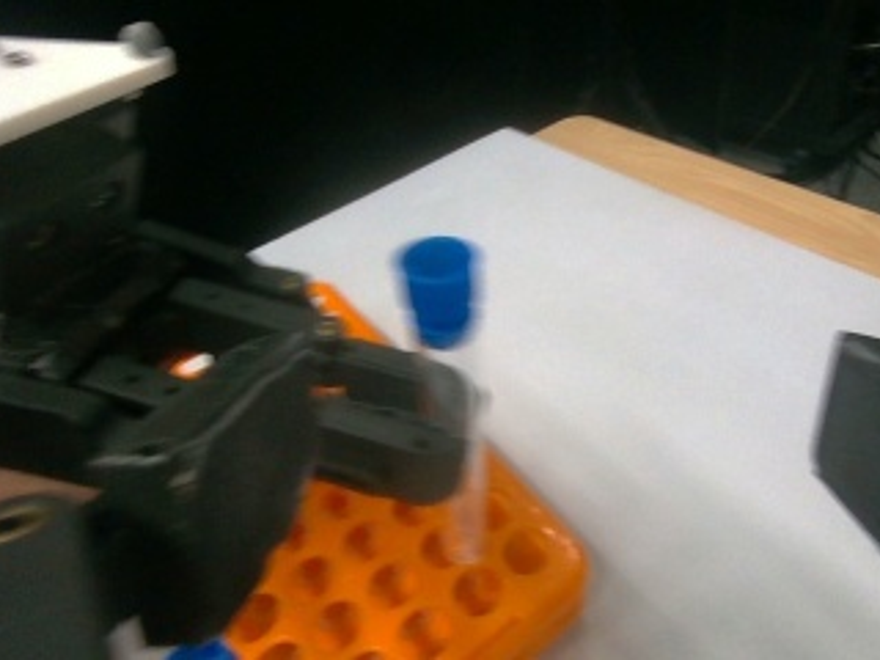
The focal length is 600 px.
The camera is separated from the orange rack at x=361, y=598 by 21.3 cm.
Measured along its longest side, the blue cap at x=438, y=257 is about 2.3 cm.
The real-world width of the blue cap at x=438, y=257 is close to 1.3 cm.
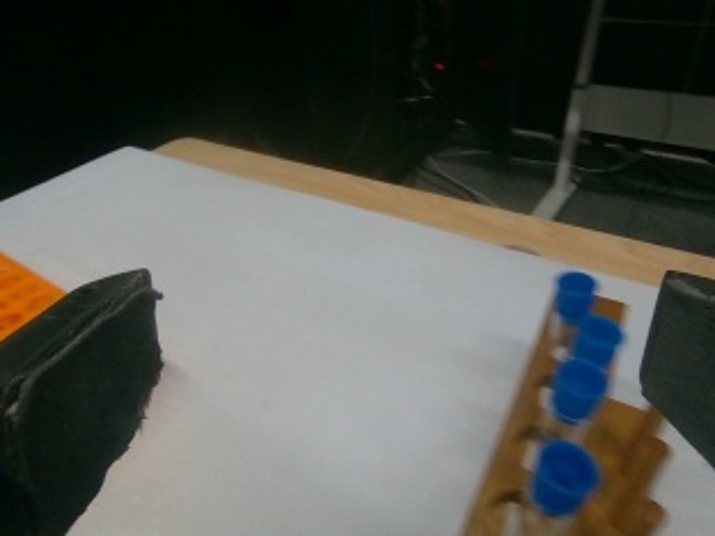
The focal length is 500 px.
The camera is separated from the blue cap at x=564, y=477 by 14.0 cm.
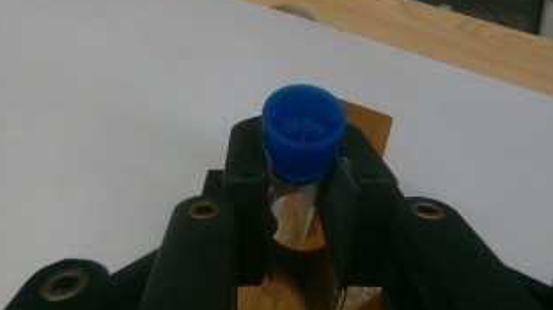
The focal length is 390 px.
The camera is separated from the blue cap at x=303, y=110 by 8.1 cm.
